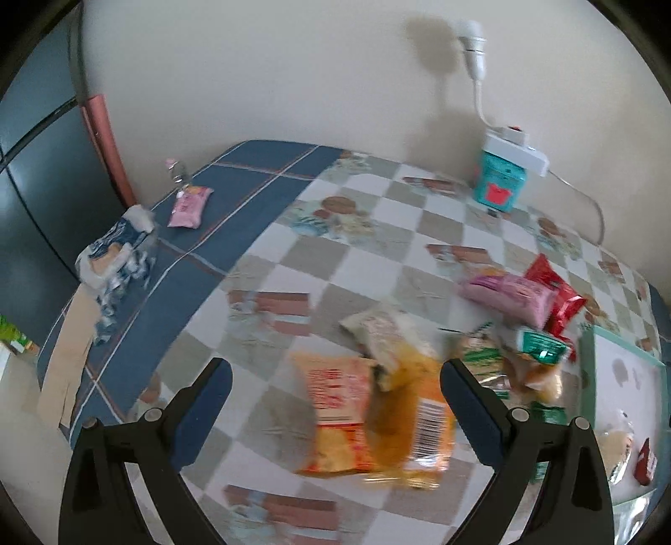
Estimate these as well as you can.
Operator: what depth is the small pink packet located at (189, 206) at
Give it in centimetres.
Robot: approximately 33.3 centimetres
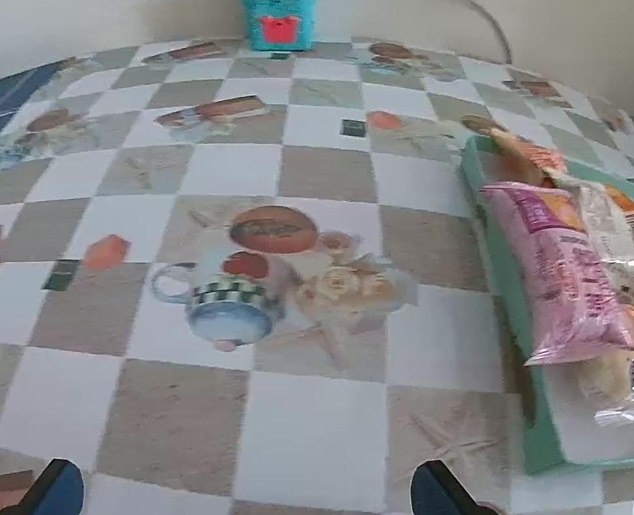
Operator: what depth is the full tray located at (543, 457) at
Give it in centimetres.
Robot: approximately 15.1 centimetres
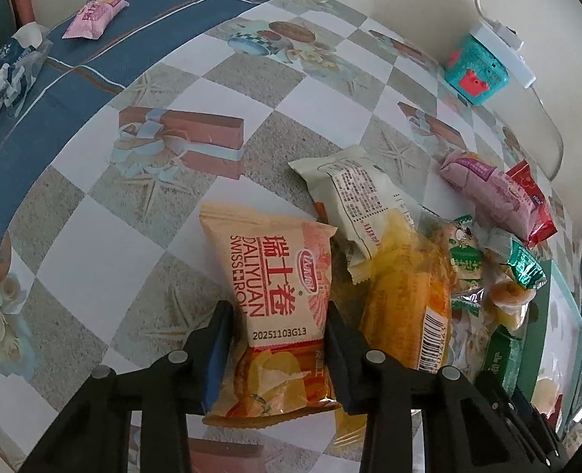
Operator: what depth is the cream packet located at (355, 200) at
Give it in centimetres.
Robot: approximately 14.6 centimetres
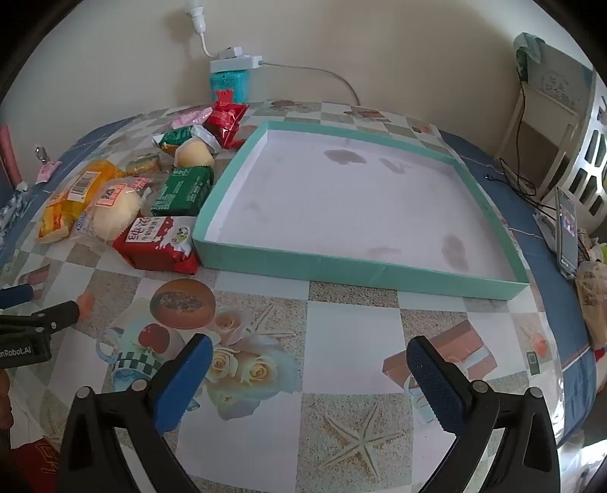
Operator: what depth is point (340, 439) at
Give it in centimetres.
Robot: approximately 10.2 centimetres
